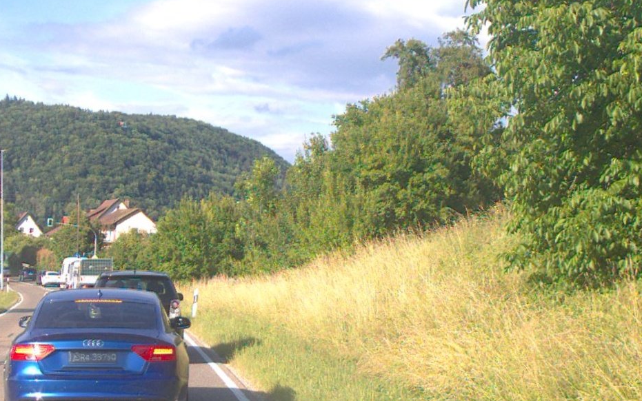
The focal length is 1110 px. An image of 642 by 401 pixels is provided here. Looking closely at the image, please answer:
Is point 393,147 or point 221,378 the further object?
point 393,147

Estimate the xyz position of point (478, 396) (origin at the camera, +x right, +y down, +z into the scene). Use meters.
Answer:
(1.64, 1.96, 11.75)

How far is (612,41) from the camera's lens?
623 inches

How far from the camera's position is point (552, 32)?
15.4 m

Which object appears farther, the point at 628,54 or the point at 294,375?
the point at 628,54

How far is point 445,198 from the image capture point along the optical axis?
48318 mm

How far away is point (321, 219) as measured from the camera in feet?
131

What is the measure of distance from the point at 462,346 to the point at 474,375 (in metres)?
2.16

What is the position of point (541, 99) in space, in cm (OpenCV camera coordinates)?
(340, -148, 1780)

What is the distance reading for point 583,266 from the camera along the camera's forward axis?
55.4 ft

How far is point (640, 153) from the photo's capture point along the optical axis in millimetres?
16747

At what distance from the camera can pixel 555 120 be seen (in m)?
16.3

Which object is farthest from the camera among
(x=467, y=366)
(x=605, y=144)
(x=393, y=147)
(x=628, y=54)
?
(x=393, y=147)

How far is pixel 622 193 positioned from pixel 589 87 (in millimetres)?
4462

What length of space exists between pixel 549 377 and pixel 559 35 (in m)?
6.88

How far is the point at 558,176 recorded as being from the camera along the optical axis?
57.4 feet

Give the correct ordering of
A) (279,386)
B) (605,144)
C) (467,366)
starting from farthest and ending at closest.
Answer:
(605,144) > (279,386) > (467,366)

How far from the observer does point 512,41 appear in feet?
57.8

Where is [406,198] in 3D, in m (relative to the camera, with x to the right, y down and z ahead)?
(3.45, -0.05, 46.03)

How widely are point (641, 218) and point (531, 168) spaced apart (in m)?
1.70

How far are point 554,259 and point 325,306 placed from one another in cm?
615

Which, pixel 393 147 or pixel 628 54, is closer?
pixel 628 54

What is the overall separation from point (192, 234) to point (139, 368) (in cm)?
6769
